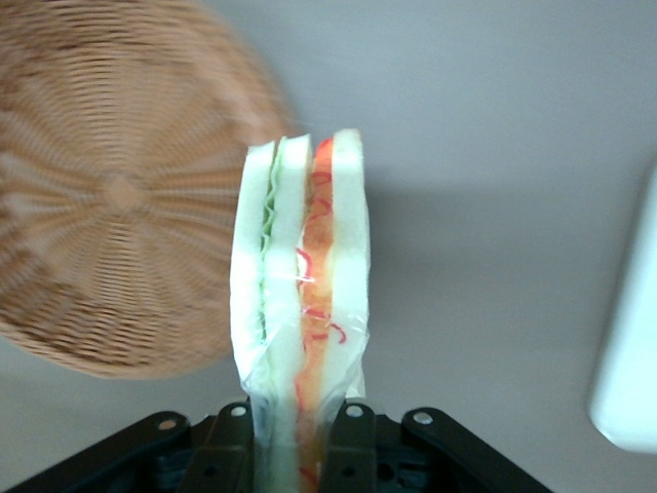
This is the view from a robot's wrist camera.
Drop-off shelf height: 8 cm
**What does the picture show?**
A black gripper holds a clear-wrapped sandwich above a pale grey surface, with a round woven basket on the left and part of a white object on the right.

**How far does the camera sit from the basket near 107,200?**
Roughly 13 inches from the viewpoint.

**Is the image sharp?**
No, it's somewhat blurry.

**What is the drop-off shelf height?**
8 cm

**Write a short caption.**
A robot gripper holding a wrapped sandwich near a wicker basket.

